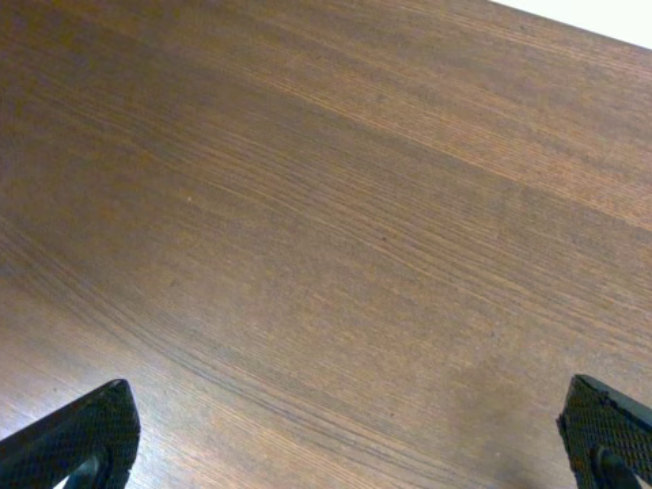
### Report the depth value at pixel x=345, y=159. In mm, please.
Pixel x=345, y=159 has a depth from the camera of 403mm.

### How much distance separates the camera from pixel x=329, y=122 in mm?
Measured from the camera, pixel x=329, y=122 is 411mm away.

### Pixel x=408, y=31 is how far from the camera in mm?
The image puts pixel x=408, y=31 at a depth of 407mm.

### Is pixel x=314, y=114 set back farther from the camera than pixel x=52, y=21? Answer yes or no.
no

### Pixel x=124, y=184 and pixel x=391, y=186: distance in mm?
A string stretched from pixel x=124, y=184 to pixel x=391, y=186 would measure 263mm.

